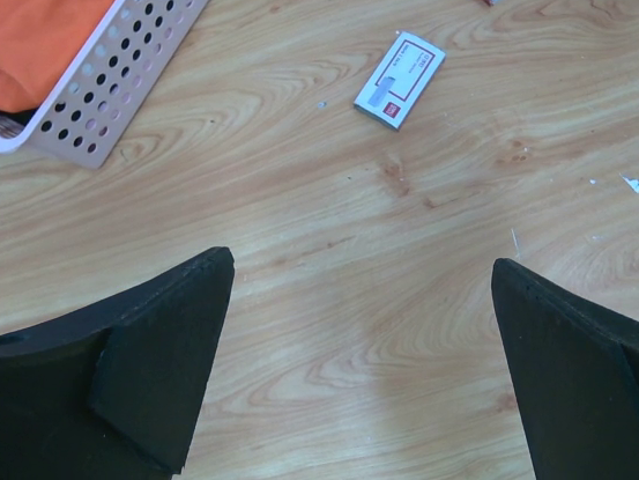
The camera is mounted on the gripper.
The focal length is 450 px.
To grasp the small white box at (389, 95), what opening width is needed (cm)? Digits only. 3.7
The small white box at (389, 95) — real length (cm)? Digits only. 7.0
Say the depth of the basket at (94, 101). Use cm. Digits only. 30.8
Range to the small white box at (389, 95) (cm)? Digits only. 33.0
